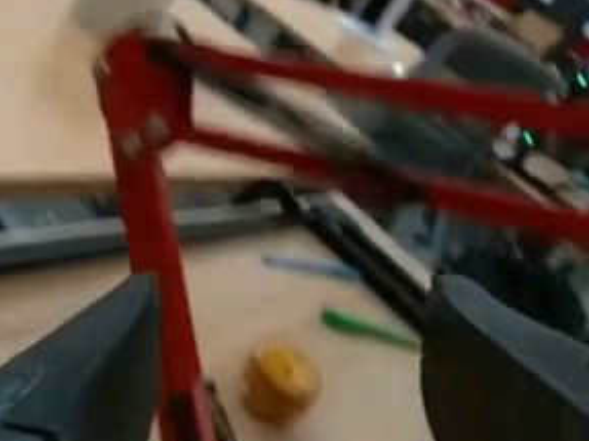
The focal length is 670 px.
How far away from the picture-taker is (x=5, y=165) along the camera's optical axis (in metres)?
0.633

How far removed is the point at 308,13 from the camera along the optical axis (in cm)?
268.0

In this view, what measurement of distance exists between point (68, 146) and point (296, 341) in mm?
338

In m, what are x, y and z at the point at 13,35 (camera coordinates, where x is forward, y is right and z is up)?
(0.889, -0.395, 0.259)

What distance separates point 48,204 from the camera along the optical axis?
70.9cm

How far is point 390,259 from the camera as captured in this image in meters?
0.897

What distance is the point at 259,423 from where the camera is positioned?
0.522 meters

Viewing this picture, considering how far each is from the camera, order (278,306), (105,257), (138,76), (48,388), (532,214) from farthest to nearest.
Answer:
(278,306)
(105,257)
(138,76)
(532,214)
(48,388)

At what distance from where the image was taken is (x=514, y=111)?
21.5cm

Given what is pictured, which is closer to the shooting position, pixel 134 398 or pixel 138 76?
pixel 134 398

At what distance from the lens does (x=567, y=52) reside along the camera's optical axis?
4.867 metres

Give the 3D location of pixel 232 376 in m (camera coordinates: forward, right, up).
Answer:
(0.549, -0.052, -0.127)

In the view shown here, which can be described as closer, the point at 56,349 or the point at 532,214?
the point at 56,349

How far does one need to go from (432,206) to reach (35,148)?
0.567 m

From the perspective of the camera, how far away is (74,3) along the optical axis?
1.095m

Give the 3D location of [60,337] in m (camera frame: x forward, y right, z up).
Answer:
(0.079, -0.028, -0.014)

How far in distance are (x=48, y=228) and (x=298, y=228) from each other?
14.36 inches

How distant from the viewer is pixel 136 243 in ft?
0.899

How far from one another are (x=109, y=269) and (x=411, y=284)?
42.4 cm

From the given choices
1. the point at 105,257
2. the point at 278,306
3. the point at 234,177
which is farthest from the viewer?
the point at 234,177

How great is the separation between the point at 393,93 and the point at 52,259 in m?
0.376

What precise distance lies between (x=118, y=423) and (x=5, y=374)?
16mm
